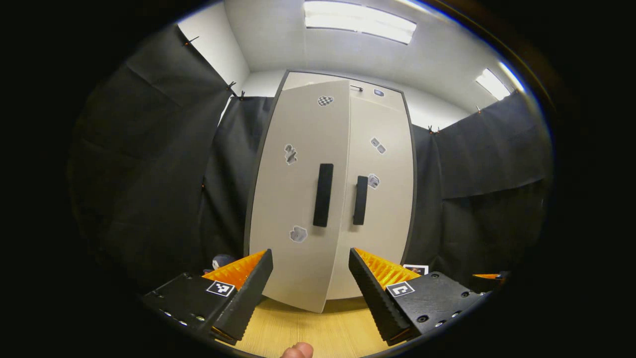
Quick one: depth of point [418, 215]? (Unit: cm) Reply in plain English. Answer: From the viewpoint of this photo, point [418, 215] is 96.3 cm away.
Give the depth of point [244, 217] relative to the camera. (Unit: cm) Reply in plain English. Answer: In camera coordinates, point [244, 217] has a depth of 79.4 cm.
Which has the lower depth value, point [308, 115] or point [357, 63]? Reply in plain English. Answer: Of point [308, 115] and point [357, 63], nearest the camera position is point [308, 115].
